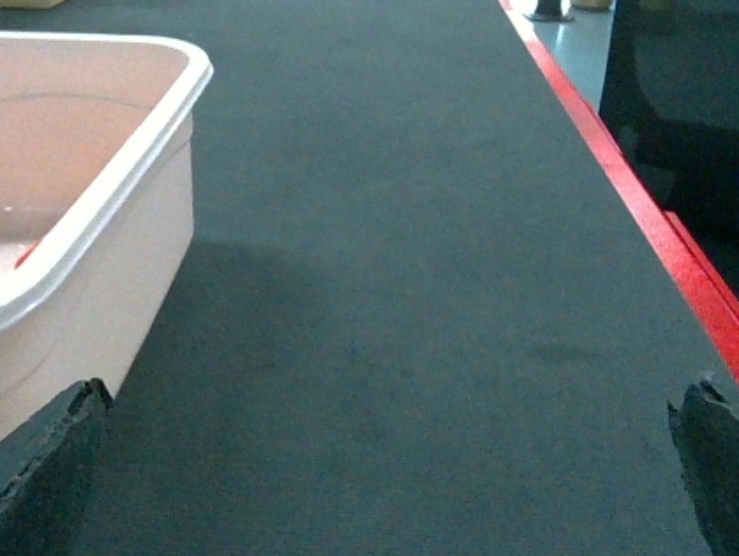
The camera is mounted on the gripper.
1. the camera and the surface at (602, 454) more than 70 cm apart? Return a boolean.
False
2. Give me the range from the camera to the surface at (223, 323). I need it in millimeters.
452
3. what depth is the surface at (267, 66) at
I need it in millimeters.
901
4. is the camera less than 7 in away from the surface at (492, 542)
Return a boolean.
False
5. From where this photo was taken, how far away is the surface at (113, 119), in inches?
19.0
